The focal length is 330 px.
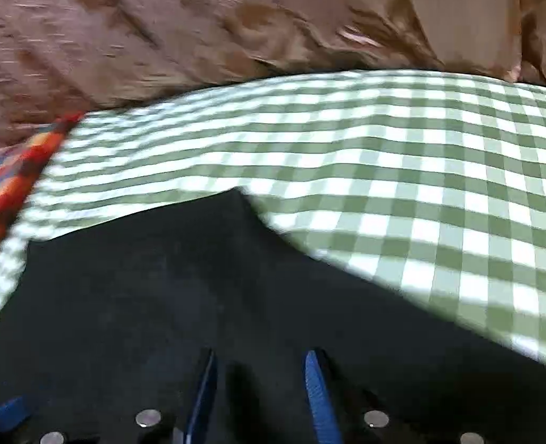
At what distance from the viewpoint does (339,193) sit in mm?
195

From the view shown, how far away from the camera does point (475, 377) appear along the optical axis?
0.310 ft

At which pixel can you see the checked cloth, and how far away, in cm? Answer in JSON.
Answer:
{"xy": [471, 178], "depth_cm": 17.1}

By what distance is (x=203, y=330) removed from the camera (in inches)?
5.74

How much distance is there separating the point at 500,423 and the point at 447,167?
0.148 metres

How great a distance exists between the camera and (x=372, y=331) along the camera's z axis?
4.76 inches

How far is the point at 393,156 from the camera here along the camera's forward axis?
202 mm

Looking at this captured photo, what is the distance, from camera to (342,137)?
23.2cm

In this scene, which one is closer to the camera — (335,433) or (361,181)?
(335,433)

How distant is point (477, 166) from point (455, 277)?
84 mm

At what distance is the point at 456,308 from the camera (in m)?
0.126

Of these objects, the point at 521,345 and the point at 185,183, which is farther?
the point at 185,183

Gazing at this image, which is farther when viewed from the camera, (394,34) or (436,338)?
(394,34)

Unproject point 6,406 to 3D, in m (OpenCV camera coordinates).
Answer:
(-0.178, 0.112, 0.133)

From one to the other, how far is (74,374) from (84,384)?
14 mm

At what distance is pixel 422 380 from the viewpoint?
0.101 meters

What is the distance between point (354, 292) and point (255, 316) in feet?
0.150

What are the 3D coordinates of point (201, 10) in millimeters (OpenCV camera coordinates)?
(-71, -232, 291)
